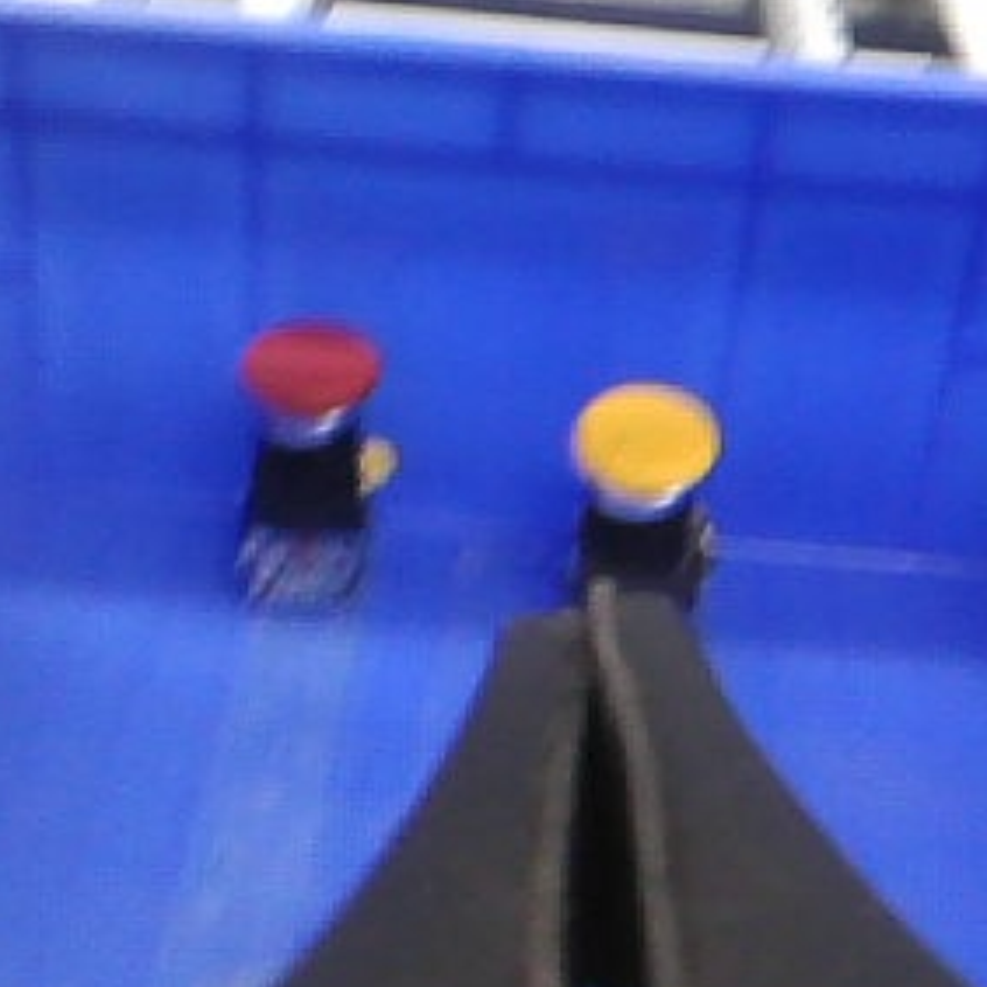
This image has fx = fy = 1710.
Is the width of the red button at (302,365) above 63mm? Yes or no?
No.
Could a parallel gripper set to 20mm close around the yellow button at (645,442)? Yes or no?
No.
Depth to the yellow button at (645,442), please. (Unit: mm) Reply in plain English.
439mm.
